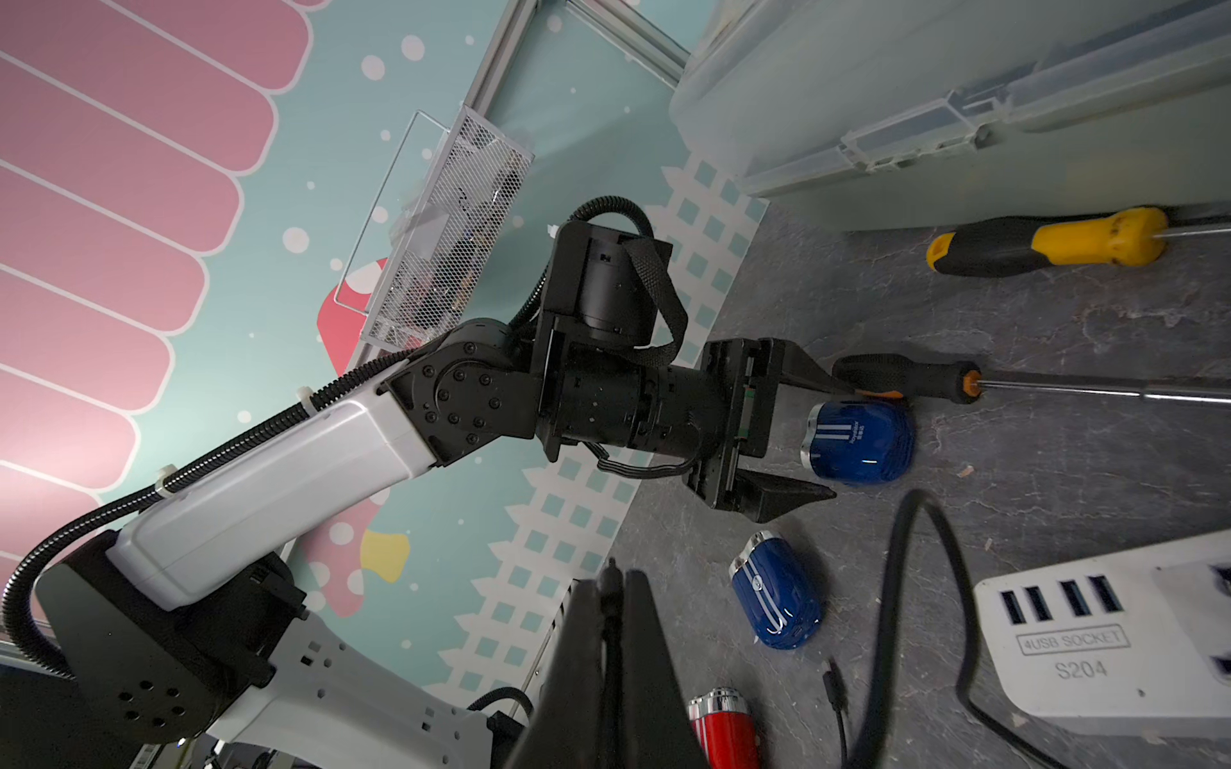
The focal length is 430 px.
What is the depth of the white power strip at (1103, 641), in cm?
16.4
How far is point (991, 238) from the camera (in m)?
0.267
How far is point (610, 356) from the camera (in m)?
0.256
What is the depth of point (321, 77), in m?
0.555
